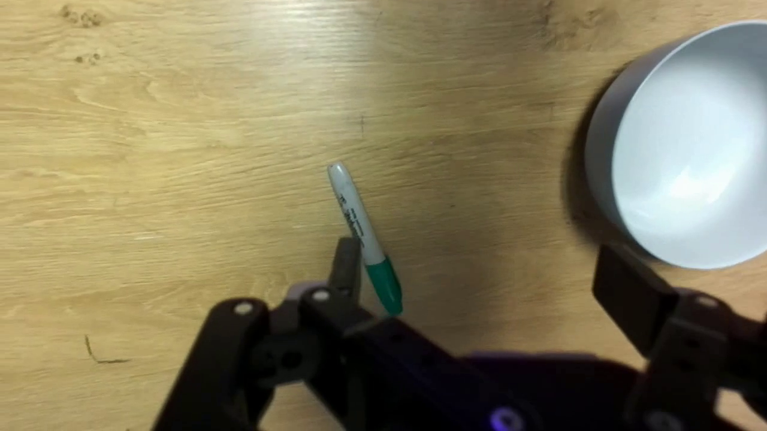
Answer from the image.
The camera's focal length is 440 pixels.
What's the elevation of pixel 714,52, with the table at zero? 1.0 in
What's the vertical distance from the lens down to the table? 13.9 in
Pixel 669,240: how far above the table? 1.1 in
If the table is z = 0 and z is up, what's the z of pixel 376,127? 0.0 in
